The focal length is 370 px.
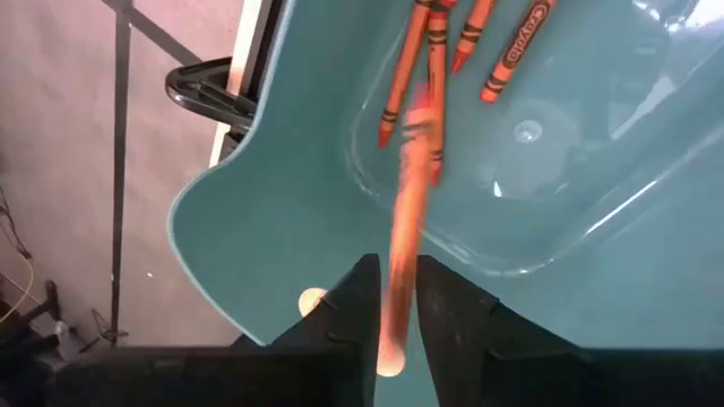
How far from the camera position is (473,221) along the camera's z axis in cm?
21.9

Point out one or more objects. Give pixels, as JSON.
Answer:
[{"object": "orange crayon", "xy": [398, 271]}]

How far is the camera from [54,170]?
2.18 m

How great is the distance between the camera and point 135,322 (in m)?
2.81

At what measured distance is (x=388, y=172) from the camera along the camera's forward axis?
8.84 inches

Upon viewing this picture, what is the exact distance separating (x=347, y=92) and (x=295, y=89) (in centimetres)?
4.6

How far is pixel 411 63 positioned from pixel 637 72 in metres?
0.10

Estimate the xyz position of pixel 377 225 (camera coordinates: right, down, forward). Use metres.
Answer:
(0.007, 0.011, 0.226)

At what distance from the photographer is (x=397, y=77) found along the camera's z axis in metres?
0.19

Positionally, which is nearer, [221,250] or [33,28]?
[221,250]

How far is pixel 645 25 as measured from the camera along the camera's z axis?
5.80 inches

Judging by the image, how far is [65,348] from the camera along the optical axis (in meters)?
3.17

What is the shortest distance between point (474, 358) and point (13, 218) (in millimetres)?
3888

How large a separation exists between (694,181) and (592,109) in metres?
0.06

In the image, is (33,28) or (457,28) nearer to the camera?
(457,28)

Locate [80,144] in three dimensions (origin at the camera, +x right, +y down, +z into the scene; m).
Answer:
(-1.511, -0.333, 1.926)

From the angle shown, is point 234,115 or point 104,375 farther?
point 234,115

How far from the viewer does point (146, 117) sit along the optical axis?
62.86 inches
